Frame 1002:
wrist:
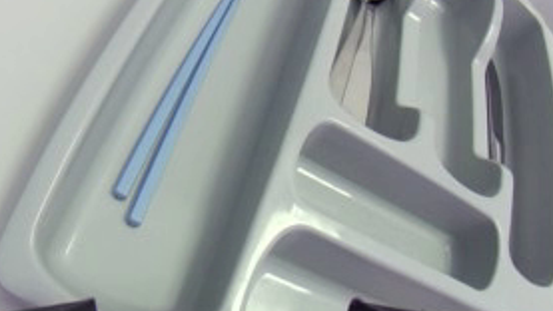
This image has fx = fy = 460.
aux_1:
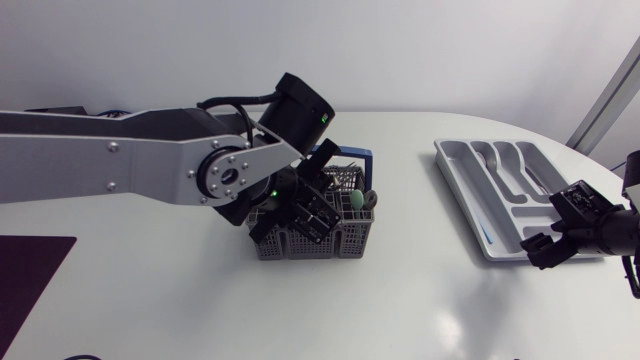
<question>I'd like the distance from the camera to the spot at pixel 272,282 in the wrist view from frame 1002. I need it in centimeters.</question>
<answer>Roughly 20.3 cm</answer>
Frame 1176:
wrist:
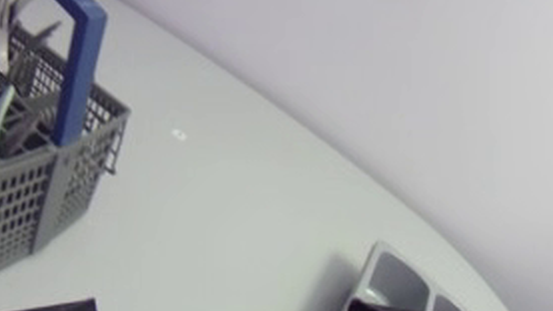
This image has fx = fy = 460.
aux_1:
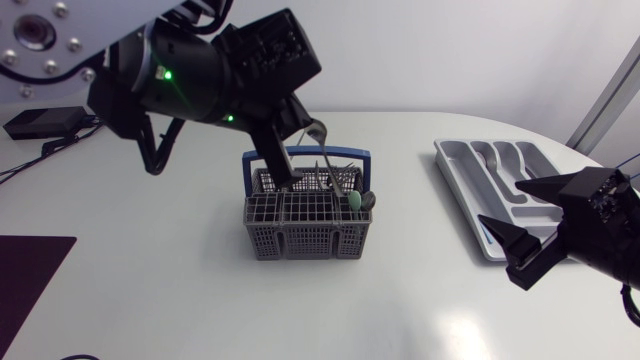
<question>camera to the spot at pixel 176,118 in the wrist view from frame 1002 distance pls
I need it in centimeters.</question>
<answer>Roughly 21.6 cm</answer>
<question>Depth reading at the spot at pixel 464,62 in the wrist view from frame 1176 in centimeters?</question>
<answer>Roughly 67.0 cm</answer>
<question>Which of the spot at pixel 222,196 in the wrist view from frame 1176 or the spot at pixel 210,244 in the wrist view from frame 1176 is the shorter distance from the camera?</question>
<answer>The spot at pixel 210,244 in the wrist view from frame 1176</answer>
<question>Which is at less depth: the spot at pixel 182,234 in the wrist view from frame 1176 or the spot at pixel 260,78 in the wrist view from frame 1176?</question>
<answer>The spot at pixel 182,234 in the wrist view from frame 1176</answer>
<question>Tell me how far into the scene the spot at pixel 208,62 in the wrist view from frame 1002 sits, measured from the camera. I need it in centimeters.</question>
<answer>Roughly 24.0 cm</answer>
